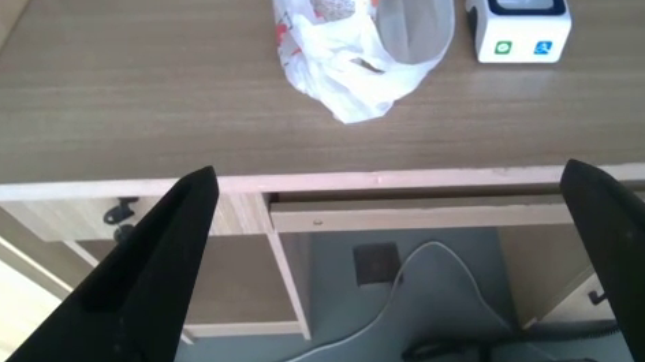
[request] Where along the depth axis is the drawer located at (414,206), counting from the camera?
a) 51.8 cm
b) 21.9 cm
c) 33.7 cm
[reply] a
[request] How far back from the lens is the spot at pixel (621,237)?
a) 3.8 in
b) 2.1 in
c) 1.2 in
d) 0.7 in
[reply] a
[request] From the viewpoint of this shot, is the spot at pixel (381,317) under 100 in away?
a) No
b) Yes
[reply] b
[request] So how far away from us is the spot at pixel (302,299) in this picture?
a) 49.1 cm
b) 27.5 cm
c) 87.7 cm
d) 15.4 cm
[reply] c
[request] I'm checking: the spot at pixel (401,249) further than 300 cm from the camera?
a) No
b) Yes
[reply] a
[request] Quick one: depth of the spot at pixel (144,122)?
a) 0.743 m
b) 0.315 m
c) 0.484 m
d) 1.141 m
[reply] c
